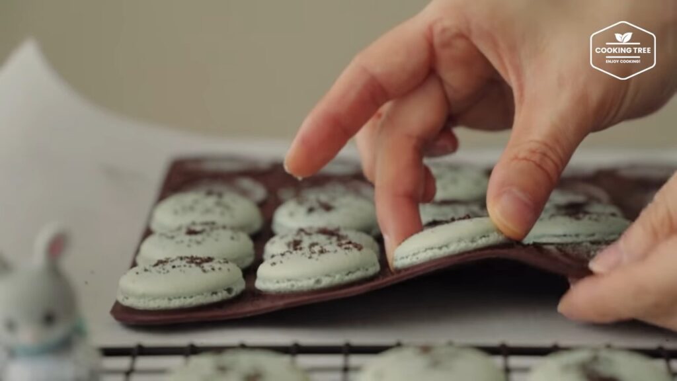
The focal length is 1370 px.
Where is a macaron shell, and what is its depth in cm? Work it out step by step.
Position in the image: (597, 366)
Opposite edges: (534, 366), (664, 366)
Size in pixels = 664 - 534 = 130 px
True size ≈ 4.1 cm
Distance from the camera = focal length × true size / size in pixels = 1370 × 4.1 / 130 = 43.2 cm
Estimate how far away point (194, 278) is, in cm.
51.5
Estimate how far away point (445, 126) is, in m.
0.617
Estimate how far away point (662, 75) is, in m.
0.553
